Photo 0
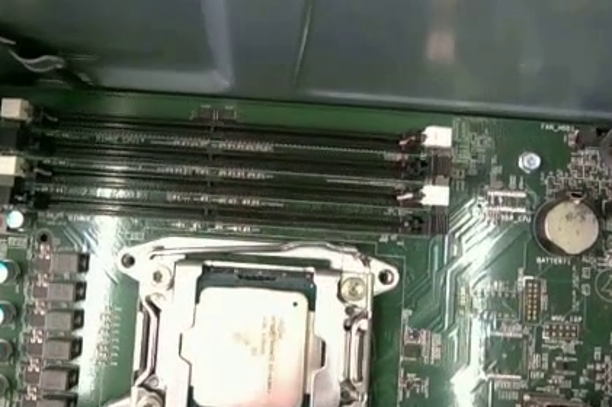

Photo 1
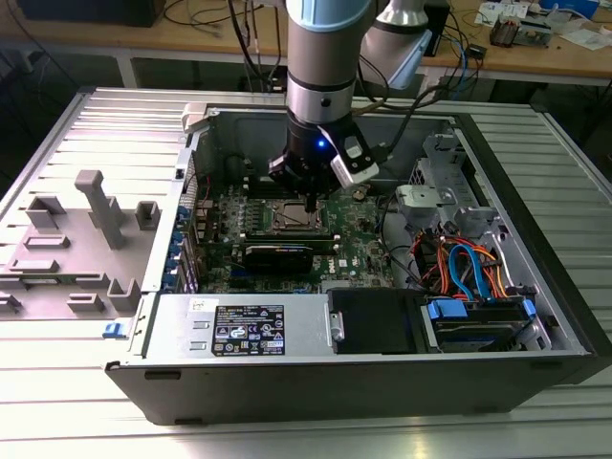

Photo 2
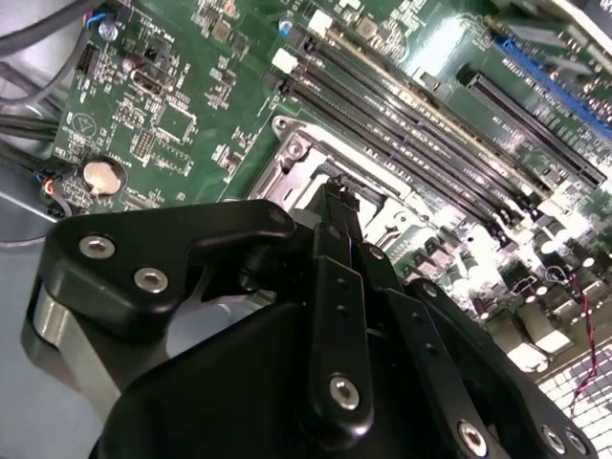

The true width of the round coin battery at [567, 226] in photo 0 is 23 millimeters.
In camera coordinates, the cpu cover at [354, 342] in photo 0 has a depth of 203 millimeters.
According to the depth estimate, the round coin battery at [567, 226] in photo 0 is 208 millimeters from the camera.
